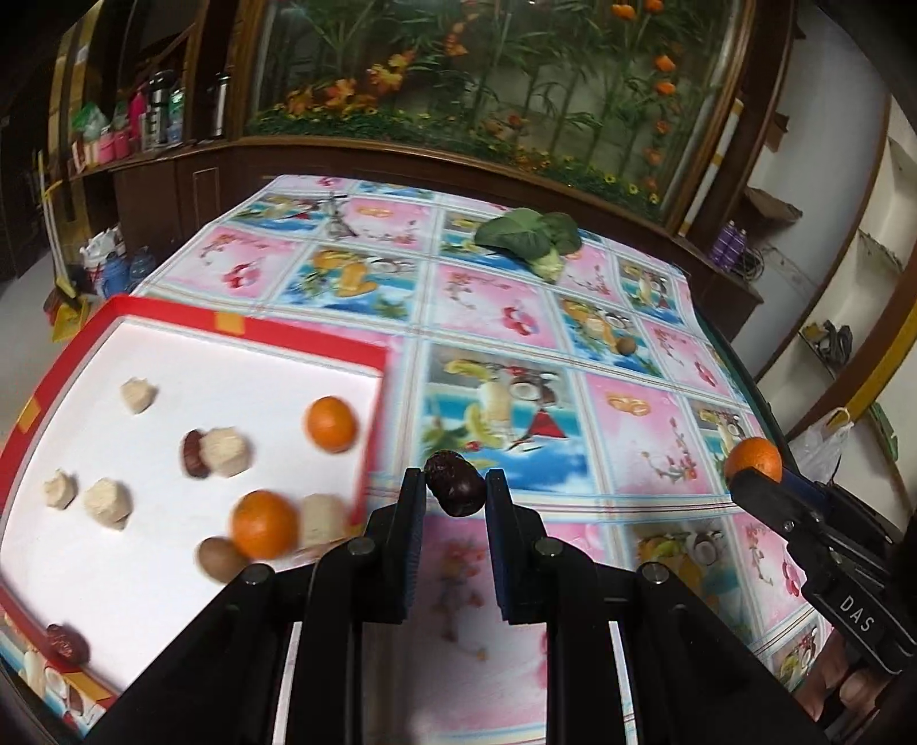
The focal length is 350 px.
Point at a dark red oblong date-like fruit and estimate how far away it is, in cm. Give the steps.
Location: (457, 485)
Endpoints: (434, 496), (476, 469)
Size in pixels = √((476 - 434)² + (496 - 469)²) = 50 px
Actual size ≈ 1.7 cm
Depth = focal length × actual size / size in pixels = 350 × 1.7 / 50 = 11.9 cm
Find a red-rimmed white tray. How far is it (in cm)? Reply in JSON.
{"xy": [199, 345], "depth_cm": 20.7}
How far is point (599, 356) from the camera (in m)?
0.328
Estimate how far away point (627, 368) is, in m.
0.329
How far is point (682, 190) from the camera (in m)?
1.000
